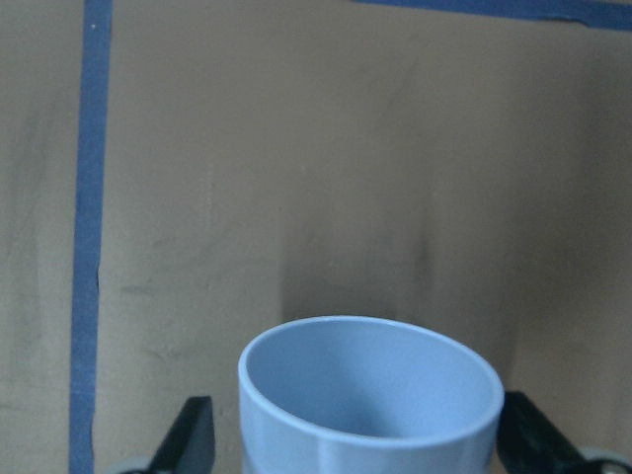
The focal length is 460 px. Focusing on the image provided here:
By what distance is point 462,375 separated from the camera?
0.161 metres

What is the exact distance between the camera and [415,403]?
167mm

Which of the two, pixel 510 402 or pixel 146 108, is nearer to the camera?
pixel 510 402

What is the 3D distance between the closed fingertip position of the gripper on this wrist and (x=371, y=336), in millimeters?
25

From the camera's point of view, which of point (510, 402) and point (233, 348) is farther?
point (233, 348)

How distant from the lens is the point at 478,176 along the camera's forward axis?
176 mm

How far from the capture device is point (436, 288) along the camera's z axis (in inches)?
7.10

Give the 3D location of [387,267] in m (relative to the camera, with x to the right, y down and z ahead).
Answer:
(0.027, 0.011, 0.179)

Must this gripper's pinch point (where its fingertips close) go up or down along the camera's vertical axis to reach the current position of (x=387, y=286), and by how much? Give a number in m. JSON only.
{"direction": "up", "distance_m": 0.039}

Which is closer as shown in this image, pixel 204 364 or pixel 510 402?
pixel 510 402

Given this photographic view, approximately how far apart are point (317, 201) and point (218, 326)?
0.203 feet

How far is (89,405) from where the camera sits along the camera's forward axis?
0.180 metres

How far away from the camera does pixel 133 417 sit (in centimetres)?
18.2

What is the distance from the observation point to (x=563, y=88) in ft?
0.571

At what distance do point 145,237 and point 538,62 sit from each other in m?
0.163

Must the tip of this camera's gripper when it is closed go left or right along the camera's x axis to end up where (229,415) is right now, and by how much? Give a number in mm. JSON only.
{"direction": "left", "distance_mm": 47}

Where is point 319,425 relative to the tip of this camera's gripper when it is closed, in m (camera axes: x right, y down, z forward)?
(-0.011, 0.013, 0.014)

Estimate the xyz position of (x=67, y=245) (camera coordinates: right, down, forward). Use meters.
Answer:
(-0.095, 0.003, 0.174)

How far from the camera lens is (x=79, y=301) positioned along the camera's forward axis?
176 millimetres

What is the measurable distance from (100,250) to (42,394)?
0.062 m

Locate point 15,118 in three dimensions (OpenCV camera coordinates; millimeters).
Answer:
(-111, -44, 168)

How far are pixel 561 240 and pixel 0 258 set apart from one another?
21.7 cm

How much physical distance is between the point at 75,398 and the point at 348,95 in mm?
158

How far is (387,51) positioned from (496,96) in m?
0.045

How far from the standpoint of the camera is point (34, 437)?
181 mm
